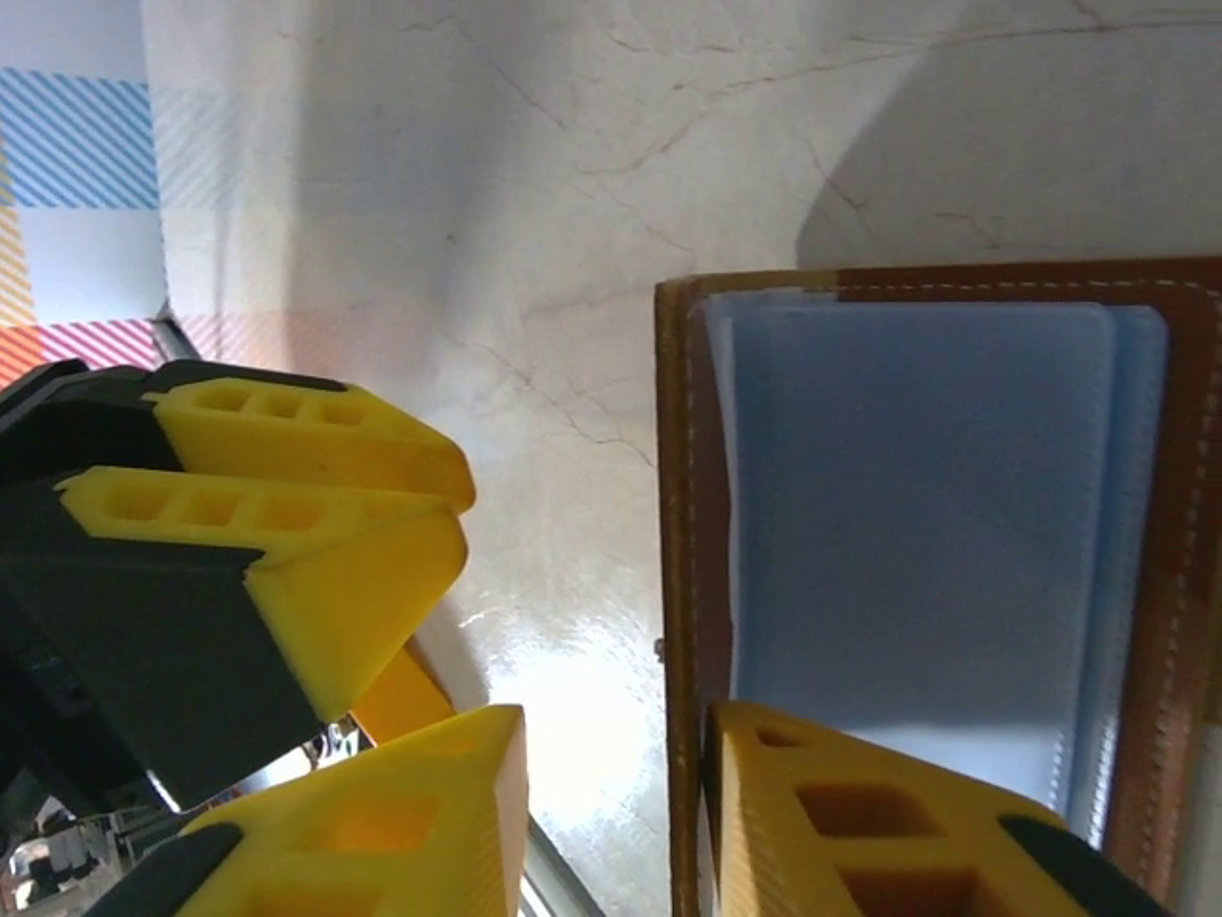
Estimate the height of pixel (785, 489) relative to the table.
20 mm
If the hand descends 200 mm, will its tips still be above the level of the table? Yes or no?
No
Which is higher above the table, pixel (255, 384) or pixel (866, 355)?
Pixel (255, 384)
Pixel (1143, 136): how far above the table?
0 mm
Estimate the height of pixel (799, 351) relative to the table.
19 mm
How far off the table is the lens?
121 mm
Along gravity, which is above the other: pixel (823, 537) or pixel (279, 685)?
Pixel (279, 685)
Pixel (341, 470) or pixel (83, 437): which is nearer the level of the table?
Pixel (341, 470)
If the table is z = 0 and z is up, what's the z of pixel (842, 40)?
0 mm
